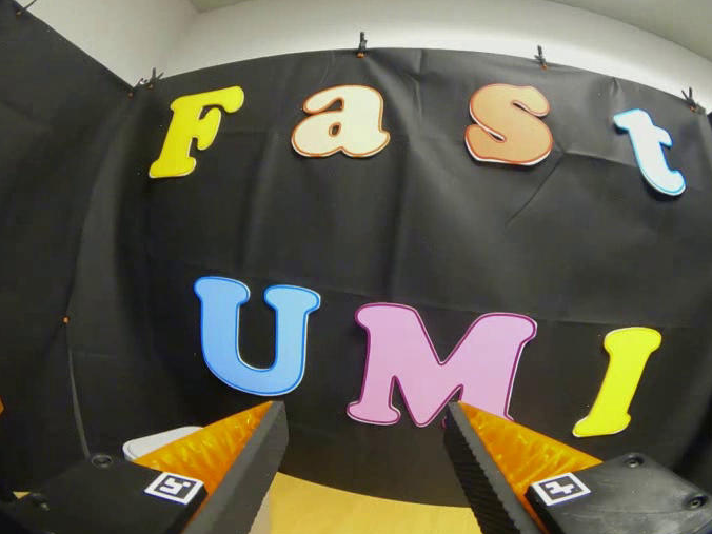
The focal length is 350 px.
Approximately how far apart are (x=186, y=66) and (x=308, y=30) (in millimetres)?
492

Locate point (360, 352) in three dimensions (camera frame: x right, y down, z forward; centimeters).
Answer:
(1.0, 19.5, 65.6)

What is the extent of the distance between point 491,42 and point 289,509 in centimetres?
162.5

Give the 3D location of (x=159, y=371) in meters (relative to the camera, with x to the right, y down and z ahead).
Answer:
(-0.530, 0.323, 0.758)

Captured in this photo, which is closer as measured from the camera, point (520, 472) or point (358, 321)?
point (520, 472)

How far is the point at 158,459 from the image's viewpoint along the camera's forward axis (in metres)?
0.082

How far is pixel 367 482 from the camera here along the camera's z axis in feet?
2.196

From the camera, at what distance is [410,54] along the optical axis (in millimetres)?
782

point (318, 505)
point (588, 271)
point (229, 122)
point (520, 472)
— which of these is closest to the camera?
point (520, 472)

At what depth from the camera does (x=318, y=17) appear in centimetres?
91.8

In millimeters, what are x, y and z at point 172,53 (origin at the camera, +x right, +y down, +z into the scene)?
(-736, -965, 929)

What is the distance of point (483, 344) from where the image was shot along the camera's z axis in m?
0.588

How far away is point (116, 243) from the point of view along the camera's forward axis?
2.434 feet

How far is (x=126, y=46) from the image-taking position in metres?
0.842

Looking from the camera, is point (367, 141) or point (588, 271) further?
point (367, 141)

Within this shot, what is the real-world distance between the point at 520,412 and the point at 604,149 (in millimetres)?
688

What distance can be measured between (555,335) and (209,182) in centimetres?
88.2

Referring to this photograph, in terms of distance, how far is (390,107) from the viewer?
0.745m

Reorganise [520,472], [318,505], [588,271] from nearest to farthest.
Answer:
[520,472]
[588,271]
[318,505]

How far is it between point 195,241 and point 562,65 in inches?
46.17

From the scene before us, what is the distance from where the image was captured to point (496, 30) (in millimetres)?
801

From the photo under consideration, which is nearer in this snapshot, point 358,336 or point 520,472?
point 520,472

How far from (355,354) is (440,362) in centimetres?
17.2
